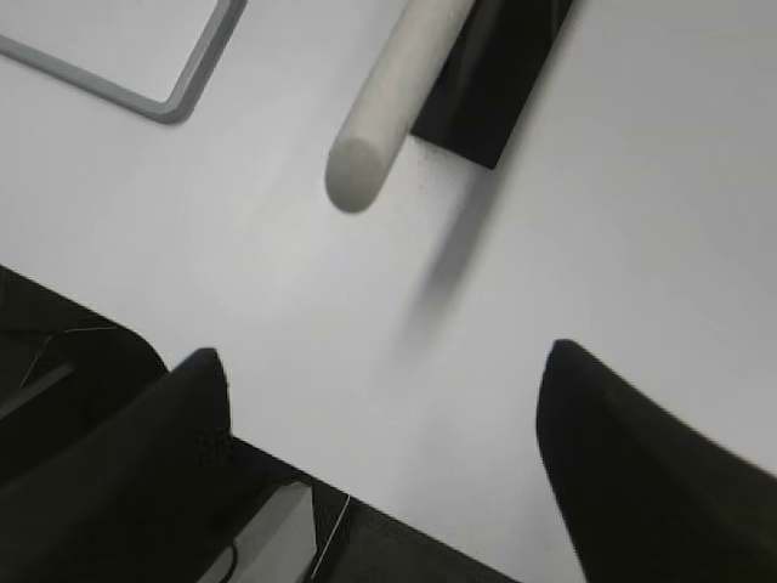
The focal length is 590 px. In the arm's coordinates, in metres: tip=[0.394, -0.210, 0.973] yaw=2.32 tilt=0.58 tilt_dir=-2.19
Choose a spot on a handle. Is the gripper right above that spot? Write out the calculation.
Handle: pixel (397, 85)
Where the gripper would land: (428, 366)
Gap right in the image: about 0.000 m
Gap up in the image: about 0.086 m
Image right, in the arm's axes = (cos(yaw), sin(yaw)) = (cos(2.32), sin(2.32)) = (-0.681, 0.732)
Image up, in the arm's axes = (-sin(yaw), cos(yaw)) = (-0.732, -0.681)
Move = gap right * image right + gap up * image up = 0.000 * (-0.681, 0.732) + 0.086 * (-0.732, -0.681) = (-0.063, -0.059) m
Target = tip + move = (0.394, -0.210) + (-0.063, -0.059) = (0.331, -0.269) m
Length of the move = sqrt((-0.063)^2 + (-0.059)^2) = 0.086 m
Lined up (within 0.02 m)? 0.086 >= 0.02, so no
